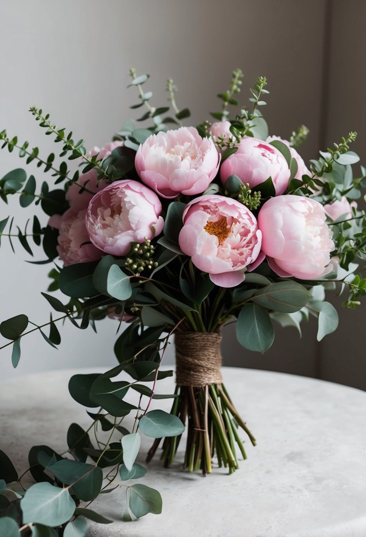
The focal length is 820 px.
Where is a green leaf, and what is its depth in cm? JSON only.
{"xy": [283, 297], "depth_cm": 98.4}
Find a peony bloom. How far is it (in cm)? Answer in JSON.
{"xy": [220, 238], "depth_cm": 93.4}
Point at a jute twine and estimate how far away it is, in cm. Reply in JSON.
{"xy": [198, 358], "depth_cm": 108.7}
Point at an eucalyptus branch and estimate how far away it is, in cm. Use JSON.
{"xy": [67, 141], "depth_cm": 97.1}
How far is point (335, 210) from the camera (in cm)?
112.6
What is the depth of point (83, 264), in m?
1.002
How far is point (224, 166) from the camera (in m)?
0.986
